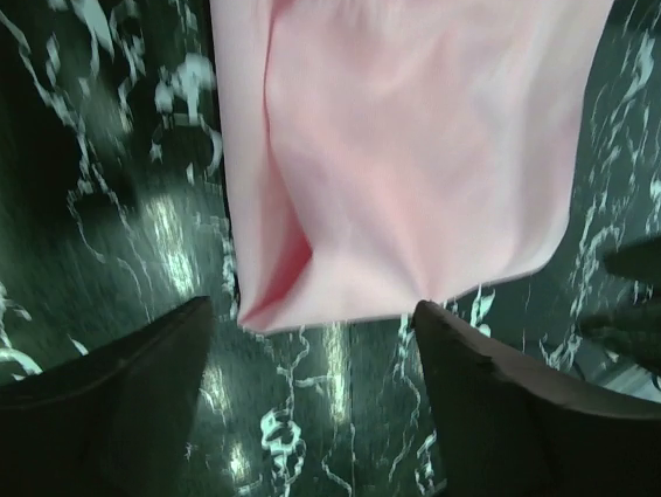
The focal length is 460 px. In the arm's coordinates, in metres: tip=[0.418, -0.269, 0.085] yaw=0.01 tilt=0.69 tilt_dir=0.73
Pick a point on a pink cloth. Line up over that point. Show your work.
Pink cloth: at (402, 98)
Where the gripper would land: (240, 241)
Gap right in the picture ≈ 0.075 m
Gap up in the picture ≈ 0.056 m
Picture right, in the arm's axes = (cos(yaw), sin(yaw)) = (cos(0.01), sin(0.01)) = (1.000, 0.010)
Picture up, in the arm's axes = (-sin(yaw), cos(yaw)) = (-0.010, 1.000)
Move = gap right * picture right + gap up * picture up = 0.075 * (1.000, 0.010) + 0.056 * (-0.010, 1.000) = (0.074, 0.057) m
New position = tip + move = (0.418, -0.269) + (0.074, 0.057) = (0.492, -0.212) m
Length of the move = sqrt(0.074^2 + 0.057^2) = 0.093 m
Lined up before moving (within 0.02 m)? 0.093 >= 0.02, so no
